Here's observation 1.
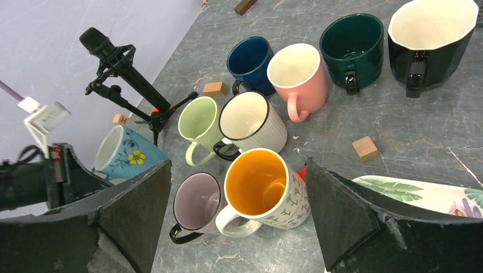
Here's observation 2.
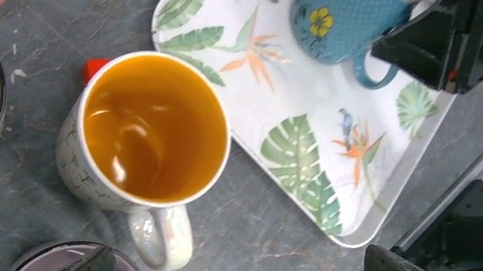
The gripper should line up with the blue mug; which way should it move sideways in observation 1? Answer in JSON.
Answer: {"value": "left"}
